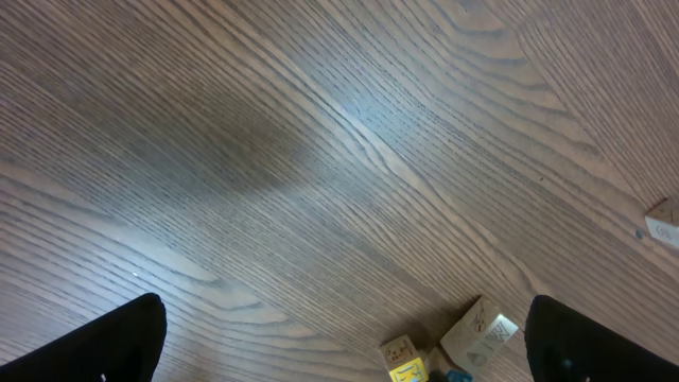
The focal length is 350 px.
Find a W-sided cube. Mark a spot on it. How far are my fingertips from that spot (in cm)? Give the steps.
Where the fingertips would meet: pixel (337, 313), depth ≈ 9.5 cm
W-sided cube: pixel (484, 329), depth ≈ 30.1 cm
Forward = object depth − fingertip depth = 30.1 − 9.5 = 20.6 cm
Right of the fingertips ≈ 12.7 cm
Down from the fingertips ≈ 8.7 cm
Total distance = √(forward² + right² + down²) = √(20.6² + 12.7² + 8.7²) = 25.7 cm
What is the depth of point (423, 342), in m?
0.33
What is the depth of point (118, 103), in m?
0.22
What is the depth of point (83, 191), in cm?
23.0
